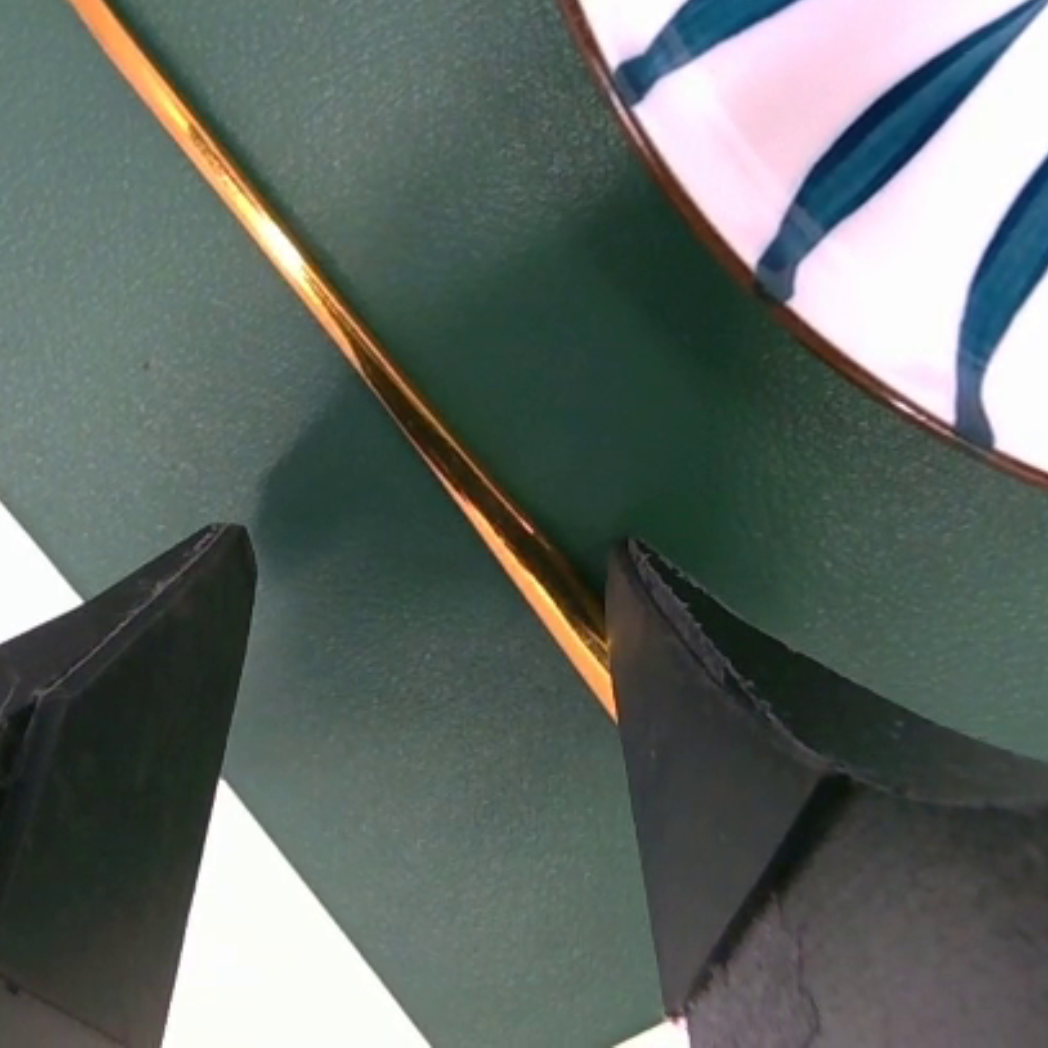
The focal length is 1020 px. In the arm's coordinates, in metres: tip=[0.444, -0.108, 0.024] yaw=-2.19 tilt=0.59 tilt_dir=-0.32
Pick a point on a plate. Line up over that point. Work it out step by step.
Plate: at (946, 68)
Spot straight below the gripper: (433, 543)
Offset right in the image ≈ 0.062 m
Offset up in the image ≈ 0.068 m
Image right, in the arm's axes = (cos(yaw), sin(yaw)) = (cos(-2.19), sin(-2.19)) = (-0.580, -0.814)
Image up, in the arm's axes = (-sin(yaw), cos(yaw)) = (0.814, -0.580)
Move = offset right × image right + offset up × image up = 0.062 × (-0.580, -0.814) + 0.068 × (0.814, -0.580) = (0.019, -0.090) m
Target = tip + move = (0.444, -0.108) + (0.019, -0.090) = (0.463, -0.198) m
Length of the move = √(0.019² + (-0.090)²) = 0.092 m
Lined up before moving (within 0.02 m)? 0.092 ≥ 0.02, so no
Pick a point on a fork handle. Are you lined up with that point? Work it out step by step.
Fork handle: at (552, 585)
Spot straight below the gripper: (433, 543)
Offset right in the image ≈ 0.018 m
Offset up in the image ≈ -0.005 m
Image right, in the arm's axes = (cos(yaw), sin(yaw)) = (cos(-2.19), sin(-2.19)) = (-0.580, -0.814)
Image up, in the arm's axes = (-sin(yaw), cos(yaw)) = (0.814, -0.580)
Move = offset right × image right + offset up × image up = 0.018 × (-0.580, -0.814) + (-0.005) × (0.814, -0.580) = (-0.015, -0.012) m
Target = tip + move = (0.444, -0.108) + (-0.015, -0.012) = (0.429, -0.120) m
Length of the move = √((-0.015)² + (-0.012)²) = 0.019 m
Lined up (within 0.02 m)? 0.019 < 0.02, so yes
